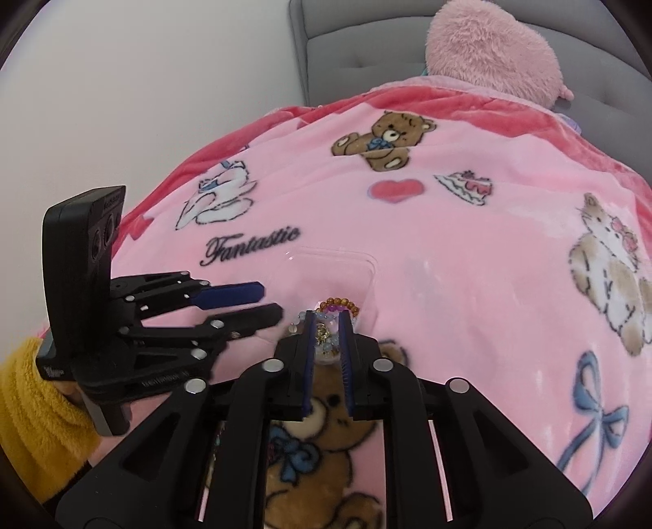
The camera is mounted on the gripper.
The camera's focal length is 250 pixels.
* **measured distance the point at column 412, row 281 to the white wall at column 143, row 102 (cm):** 95.6
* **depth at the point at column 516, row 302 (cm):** 19.1
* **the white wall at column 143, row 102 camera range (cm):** 56.4
